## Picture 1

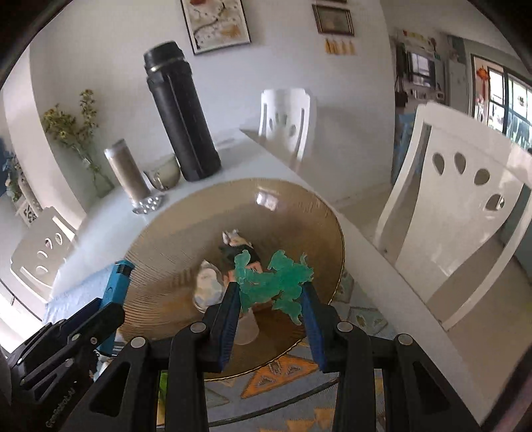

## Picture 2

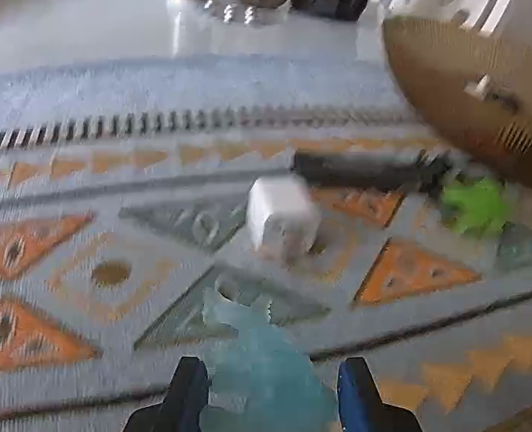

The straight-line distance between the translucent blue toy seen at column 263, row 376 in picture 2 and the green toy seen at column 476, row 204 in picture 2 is 0.194m.
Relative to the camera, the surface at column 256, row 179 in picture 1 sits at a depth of 0.283m.
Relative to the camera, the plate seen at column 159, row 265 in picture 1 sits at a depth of 0.258m.
